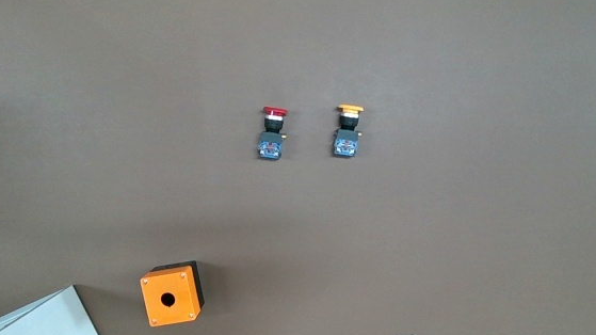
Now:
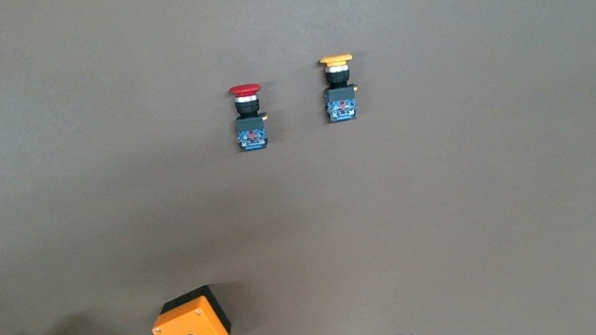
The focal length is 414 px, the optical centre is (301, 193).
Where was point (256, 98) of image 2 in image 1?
[282, 120]
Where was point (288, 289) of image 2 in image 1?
[261, 285]
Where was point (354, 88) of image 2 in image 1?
[359, 133]
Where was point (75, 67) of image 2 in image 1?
[155, 60]
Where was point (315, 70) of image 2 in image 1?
[332, 113]
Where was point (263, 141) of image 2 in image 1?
[277, 154]
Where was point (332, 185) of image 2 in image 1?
[321, 206]
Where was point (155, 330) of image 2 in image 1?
[142, 281]
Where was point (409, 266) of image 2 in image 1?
[368, 296]
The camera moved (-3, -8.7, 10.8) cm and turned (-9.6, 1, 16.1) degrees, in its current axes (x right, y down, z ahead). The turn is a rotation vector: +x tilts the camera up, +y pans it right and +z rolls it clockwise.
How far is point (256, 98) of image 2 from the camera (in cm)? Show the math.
Match in image 1: (282, 120)
Lens distortion: small
With the camera's turn undone = (282, 120) rotated by (9.6, -1, -16.1) degrees = (243, 56)
Disparity in y = 56 − 98 = -42 px
Pixels from centre = 56 − 193 = -137 px
Depth = (focal length × move down − pixels from centre × move ahead) ÷ disparity = (414 × (-8.7) − (-137) × 10.8) ÷ (-42) = (-3601.8 − (-1479.6)) ÷ (-42) = -2122.2 ÷ (-42) = 50.5 cm
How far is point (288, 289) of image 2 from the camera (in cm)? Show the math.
Match in image 1: (261, 285)
Lens distortion: small
With the camera's turn undone = (261, 285) rotated by (9.6, -1, -16.1) degrees = (272, 223)
Disparity in y = 223 − 289 = -66 px
Pixels from centre = 223 − 193 = 30 px
Depth = (focal length × move down − pixels from centre × move ahead) ÷ disparity = (414 × (-8.7) − 30 × 10.8) ÷ (-66) = (-3601.8 − 324) ÷ (-66) = -3925.8 ÷ (-66) = 59.5 cm
